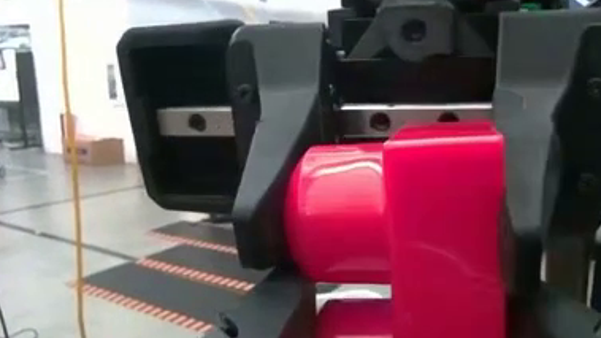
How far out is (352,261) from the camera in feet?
0.288

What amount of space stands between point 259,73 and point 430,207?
7.9cm

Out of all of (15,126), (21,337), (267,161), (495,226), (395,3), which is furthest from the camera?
(15,126)

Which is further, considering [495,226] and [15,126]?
[15,126]

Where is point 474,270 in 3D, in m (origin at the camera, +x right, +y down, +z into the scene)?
(0.028, 0.016, 0.078)

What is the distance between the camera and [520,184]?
0.095 meters

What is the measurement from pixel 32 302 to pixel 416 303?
11.948 ft

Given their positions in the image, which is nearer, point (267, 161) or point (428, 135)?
point (428, 135)

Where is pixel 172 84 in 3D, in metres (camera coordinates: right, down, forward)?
(-0.041, -0.027, 0.171)

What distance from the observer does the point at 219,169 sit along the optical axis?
180 mm

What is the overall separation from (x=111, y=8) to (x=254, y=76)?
578.7 centimetres

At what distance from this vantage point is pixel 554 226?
5.23 inches

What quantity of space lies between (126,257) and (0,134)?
2.130m

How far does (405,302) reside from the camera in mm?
81

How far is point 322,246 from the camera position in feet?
0.292

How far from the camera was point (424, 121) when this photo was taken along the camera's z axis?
0.153 meters

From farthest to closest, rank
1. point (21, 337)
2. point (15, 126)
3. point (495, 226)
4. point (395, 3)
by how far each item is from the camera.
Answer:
point (15, 126) > point (21, 337) > point (395, 3) > point (495, 226)

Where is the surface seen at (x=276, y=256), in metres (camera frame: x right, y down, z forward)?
(-0.004, 0.016, 0.096)

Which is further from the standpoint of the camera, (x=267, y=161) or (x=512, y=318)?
(x=267, y=161)

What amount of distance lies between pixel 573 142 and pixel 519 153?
0.033 metres

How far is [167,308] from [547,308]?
129.39 inches

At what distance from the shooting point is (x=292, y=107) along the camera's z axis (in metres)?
0.130

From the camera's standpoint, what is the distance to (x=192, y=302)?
10.613 ft
